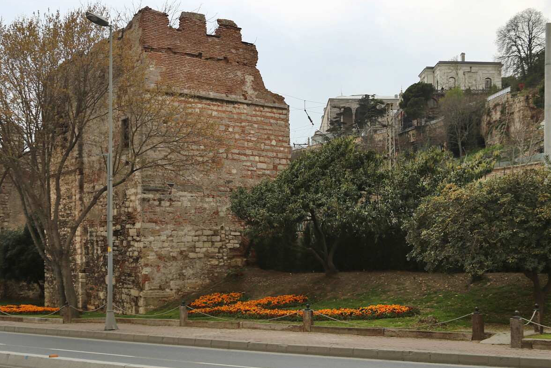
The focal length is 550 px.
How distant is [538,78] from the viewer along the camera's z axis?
5427 cm

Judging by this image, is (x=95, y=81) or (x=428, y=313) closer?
(x=428, y=313)

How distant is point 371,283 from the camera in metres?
18.5

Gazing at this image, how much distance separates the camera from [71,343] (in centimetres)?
1459

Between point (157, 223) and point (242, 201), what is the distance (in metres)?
3.60

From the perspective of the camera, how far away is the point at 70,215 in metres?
25.9

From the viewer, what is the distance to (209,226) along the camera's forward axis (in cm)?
2205

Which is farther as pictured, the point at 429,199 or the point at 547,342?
the point at 429,199

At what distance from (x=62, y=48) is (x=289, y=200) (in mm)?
9492

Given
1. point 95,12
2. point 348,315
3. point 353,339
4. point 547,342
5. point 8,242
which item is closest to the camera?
point 547,342

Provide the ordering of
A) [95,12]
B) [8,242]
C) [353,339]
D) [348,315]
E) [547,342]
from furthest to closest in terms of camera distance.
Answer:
[8,242], [95,12], [348,315], [353,339], [547,342]

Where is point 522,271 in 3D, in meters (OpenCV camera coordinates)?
(6.57, 2.33, 14.45)

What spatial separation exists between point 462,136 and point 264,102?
3654cm

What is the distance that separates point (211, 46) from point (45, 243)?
33.7ft

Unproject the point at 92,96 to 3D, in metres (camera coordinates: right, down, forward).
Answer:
(-6.55, -3.15, 19.75)

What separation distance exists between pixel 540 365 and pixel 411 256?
29.9 ft

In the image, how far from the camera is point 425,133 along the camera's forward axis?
196ft

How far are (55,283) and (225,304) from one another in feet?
38.9

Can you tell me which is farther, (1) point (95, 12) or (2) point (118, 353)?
(1) point (95, 12)

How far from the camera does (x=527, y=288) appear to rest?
15.5 m

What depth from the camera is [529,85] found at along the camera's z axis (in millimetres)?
54188

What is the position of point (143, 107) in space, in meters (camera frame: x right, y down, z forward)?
(-4.68, -2.70, 19.50)

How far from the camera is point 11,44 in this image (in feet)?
61.8
